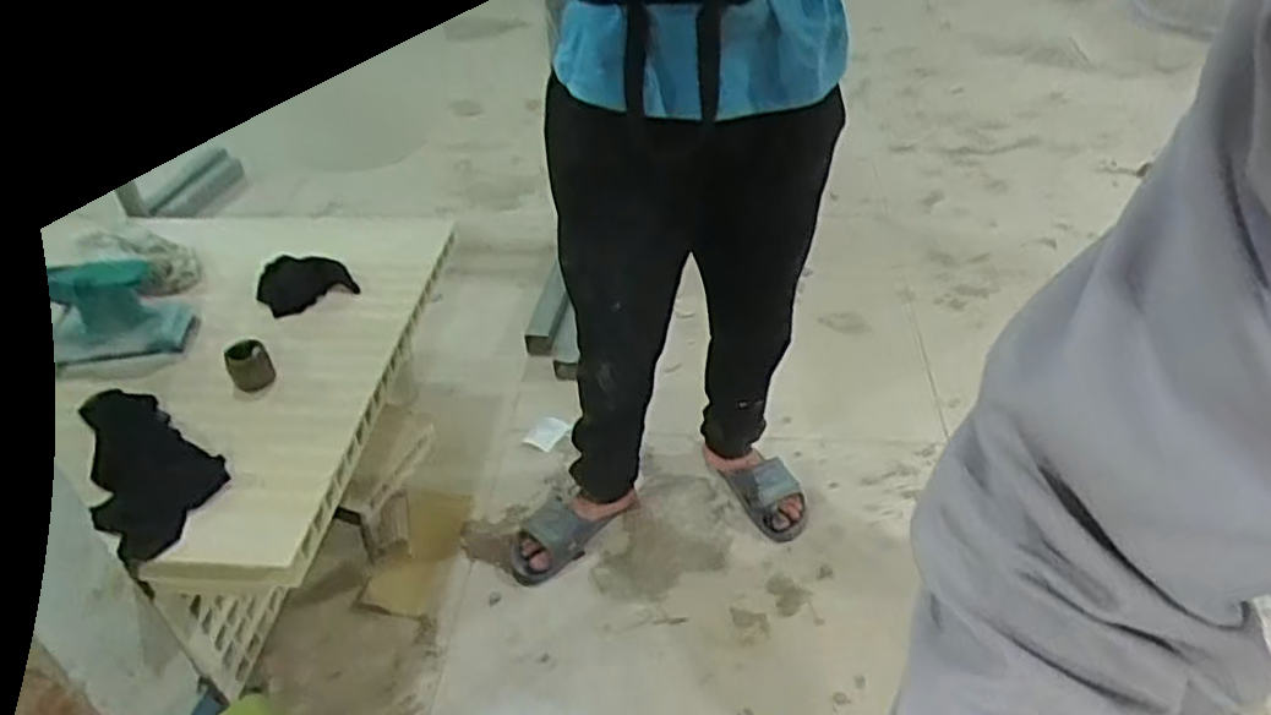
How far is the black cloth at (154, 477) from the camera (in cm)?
108.0
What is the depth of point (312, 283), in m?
1.315
